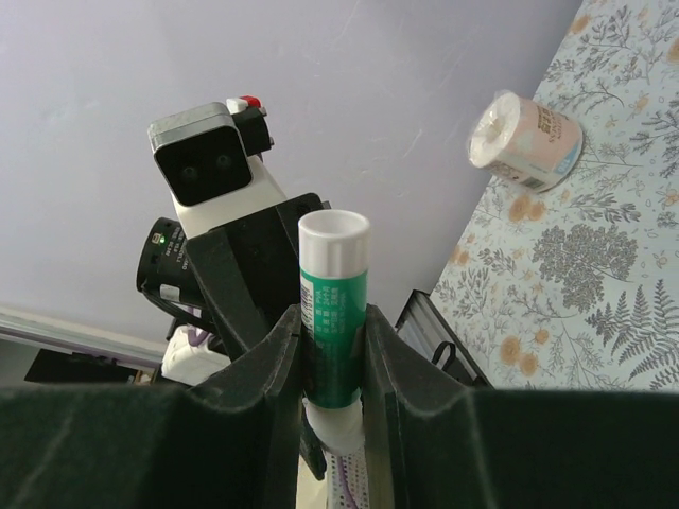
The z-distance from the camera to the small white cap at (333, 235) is 4.2 inches.
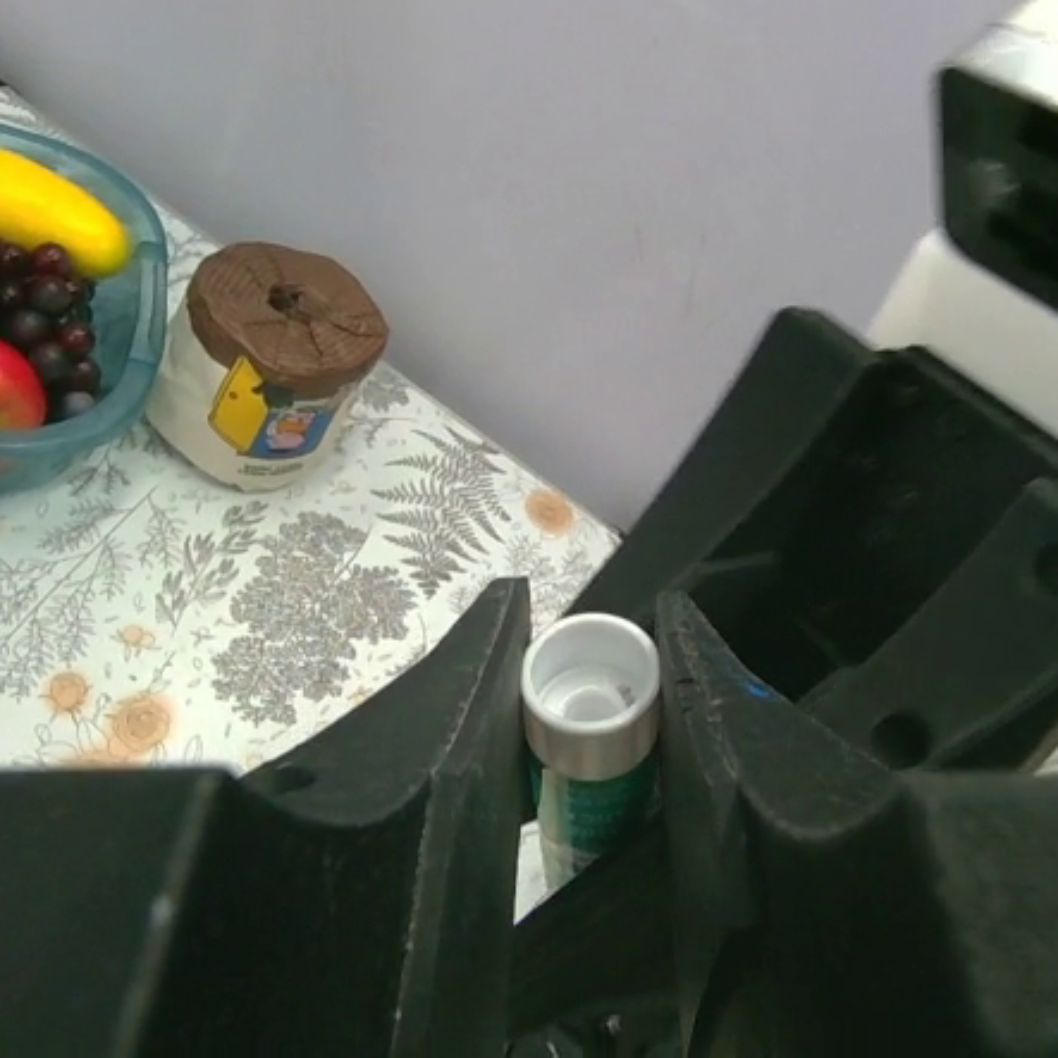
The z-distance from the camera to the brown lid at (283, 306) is 21.9 inches.
